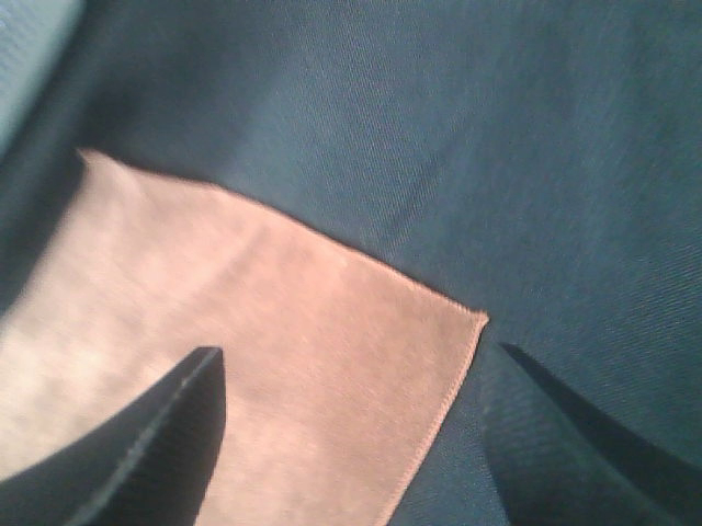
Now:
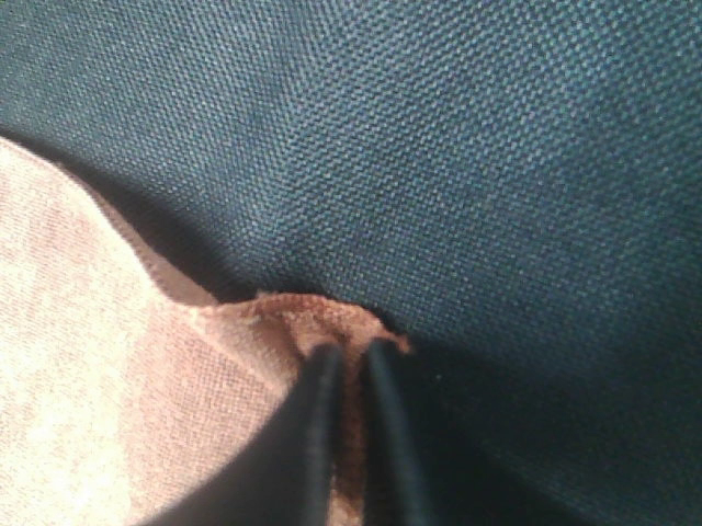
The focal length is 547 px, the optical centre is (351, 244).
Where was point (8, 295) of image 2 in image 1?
[264, 264]
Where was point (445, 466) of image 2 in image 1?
on the gripper
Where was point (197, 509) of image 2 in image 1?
on the gripper
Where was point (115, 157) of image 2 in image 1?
[326, 215]
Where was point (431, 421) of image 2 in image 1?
on the gripper
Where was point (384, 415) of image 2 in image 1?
on the gripper
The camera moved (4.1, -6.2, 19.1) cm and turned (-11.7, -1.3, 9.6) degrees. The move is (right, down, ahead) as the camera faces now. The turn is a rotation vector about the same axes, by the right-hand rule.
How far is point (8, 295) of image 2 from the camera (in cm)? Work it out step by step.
Same point in image 1: (264, 264)
Lens distortion: small
Corrected for the turn = (264, 264) rotated by (11.7, 1.3, -9.6) degrees = (271, 166)
Shift in x = 271 − 8 = 263 px
Pixels from centre = 271 − 351 = -80 px
Depth = (focal length × move right − pixels from centre × move ahead) ÷ shift = (547 × 4.1 − (-80) × 19.1) ÷ 263 = (2242.7 − (-1528)) ÷ 263 = 3770.7 ÷ 263 = 14.3 cm
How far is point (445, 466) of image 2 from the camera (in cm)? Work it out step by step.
Same point in image 1: it moves with the camera, so can't triangulate
Depth ≈ 7.3 cm
